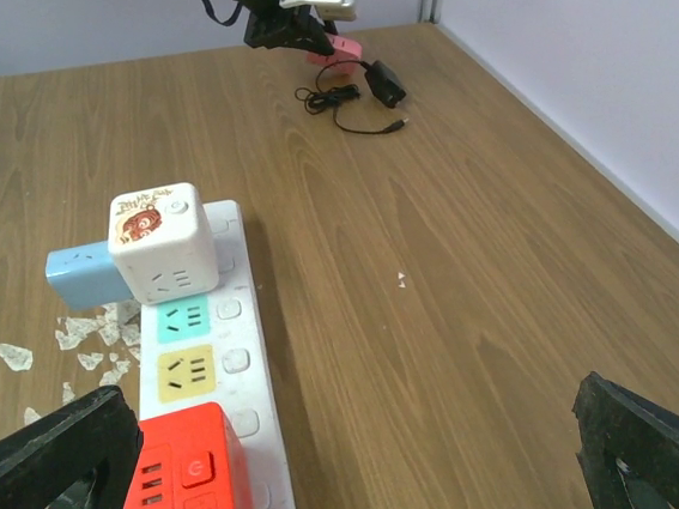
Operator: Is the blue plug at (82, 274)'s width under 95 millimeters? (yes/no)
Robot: yes
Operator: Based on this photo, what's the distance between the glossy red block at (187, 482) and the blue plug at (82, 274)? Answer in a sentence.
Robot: My estimate is 165 millimeters.
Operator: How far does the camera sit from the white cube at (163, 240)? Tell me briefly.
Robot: Around 285 millimeters.
